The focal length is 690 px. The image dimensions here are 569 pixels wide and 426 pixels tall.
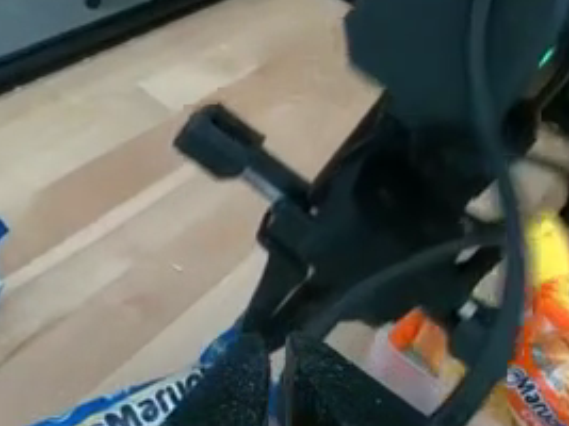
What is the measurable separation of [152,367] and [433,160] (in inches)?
8.89

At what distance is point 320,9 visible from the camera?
796 millimetres

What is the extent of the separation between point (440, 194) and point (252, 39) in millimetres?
485

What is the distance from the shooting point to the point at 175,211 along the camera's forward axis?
496 mm

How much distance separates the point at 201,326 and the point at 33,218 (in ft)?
0.448

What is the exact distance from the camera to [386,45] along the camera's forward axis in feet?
0.768

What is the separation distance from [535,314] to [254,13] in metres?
0.470

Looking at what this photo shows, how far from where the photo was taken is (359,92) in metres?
0.695

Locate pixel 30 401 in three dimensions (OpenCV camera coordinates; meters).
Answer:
(-0.138, 0.102, 0.357)

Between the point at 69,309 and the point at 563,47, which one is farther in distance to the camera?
the point at 69,309

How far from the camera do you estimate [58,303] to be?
408 mm

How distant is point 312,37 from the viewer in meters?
0.744

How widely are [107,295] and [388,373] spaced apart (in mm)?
178

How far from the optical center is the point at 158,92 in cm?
59.3

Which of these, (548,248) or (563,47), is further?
(548,248)

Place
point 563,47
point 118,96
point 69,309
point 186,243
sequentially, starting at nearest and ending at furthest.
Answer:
1. point 563,47
2. point 69,309
3. point 186,243
4. point 118,96

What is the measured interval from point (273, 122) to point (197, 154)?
332 mm

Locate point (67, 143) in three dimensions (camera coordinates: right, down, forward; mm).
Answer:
(-166, -53, 511)

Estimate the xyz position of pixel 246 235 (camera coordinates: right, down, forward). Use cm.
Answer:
(-2.9, 1.7, 50.3)

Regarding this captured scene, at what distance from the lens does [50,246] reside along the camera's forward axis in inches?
17.23

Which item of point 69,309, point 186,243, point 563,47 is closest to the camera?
point 563,47

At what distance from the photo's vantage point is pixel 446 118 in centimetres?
23.2
